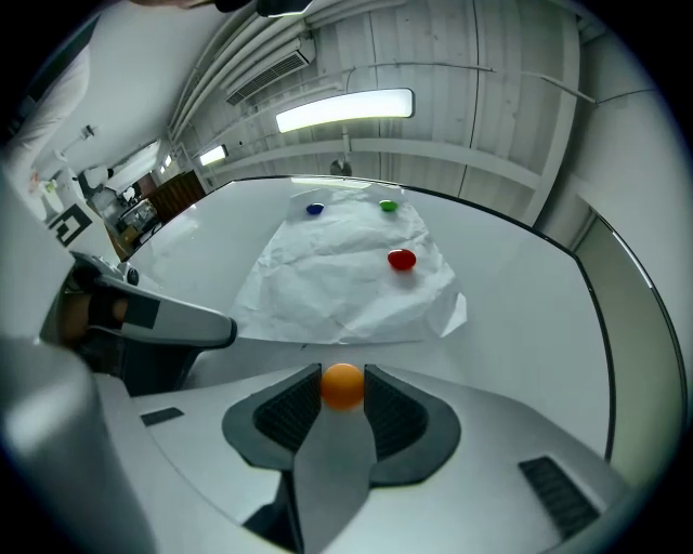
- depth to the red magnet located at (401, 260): 165 millimeters.
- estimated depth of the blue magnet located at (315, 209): 258 millimeters.
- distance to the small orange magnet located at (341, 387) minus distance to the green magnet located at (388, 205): -151 millimeters.
